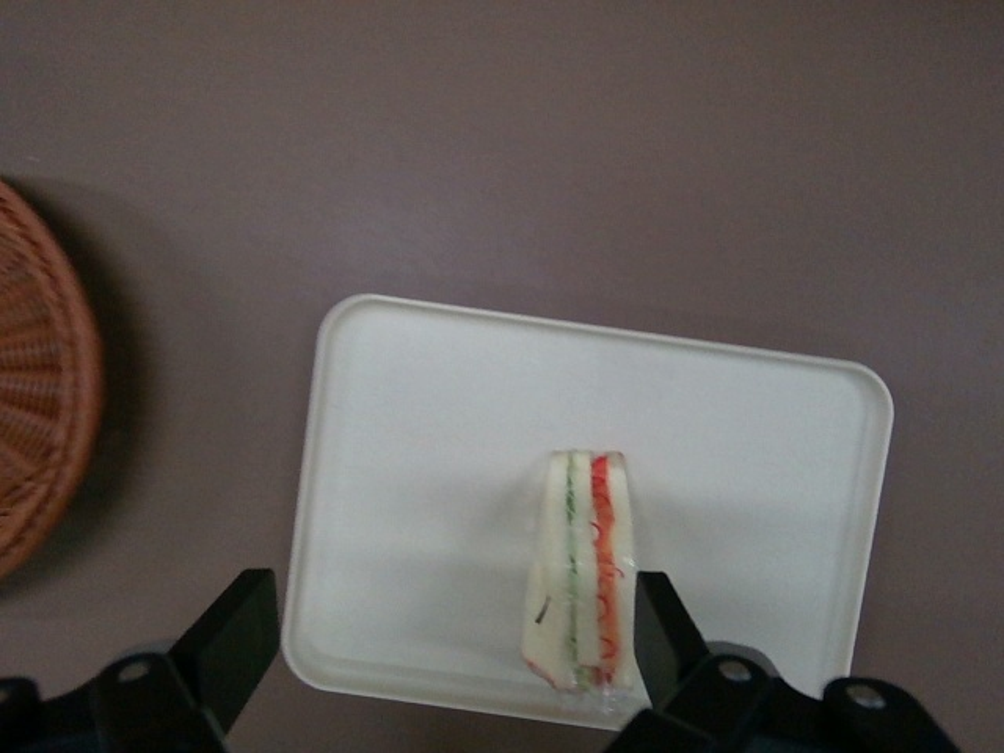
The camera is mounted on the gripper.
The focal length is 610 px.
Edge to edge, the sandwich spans 6.8 centimetres.
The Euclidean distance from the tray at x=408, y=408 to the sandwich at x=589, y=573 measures 15.5 centimetres.
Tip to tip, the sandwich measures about 14.3 centimetres.
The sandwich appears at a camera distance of 36.4 centimetres.
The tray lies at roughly 40.4 centimetres from the camera.
